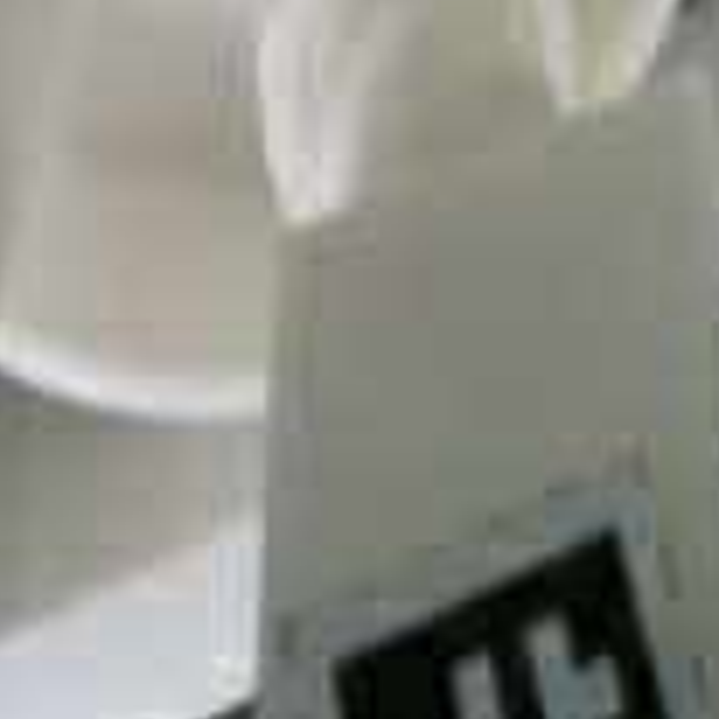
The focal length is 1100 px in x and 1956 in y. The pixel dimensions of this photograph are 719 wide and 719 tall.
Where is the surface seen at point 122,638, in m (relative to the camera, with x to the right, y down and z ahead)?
(-0.031, 0.021, 0.146)

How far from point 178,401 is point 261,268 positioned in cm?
1.5

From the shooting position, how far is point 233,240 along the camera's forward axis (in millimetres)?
137

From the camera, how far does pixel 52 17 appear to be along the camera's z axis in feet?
0.334

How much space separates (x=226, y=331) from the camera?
13.3 centimetres

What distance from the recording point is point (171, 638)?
0.147 meters

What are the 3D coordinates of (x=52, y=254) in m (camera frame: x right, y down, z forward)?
(-0.035, -0.007, 0.130)

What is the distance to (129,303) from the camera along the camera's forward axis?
13.1 cm

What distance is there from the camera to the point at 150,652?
0.148 metres

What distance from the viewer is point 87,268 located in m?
0.131

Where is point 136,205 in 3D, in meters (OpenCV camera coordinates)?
(-0.027, -0.010, 0.135)

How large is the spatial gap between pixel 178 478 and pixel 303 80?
0.047m

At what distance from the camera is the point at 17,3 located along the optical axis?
9.7cm

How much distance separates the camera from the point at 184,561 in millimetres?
141
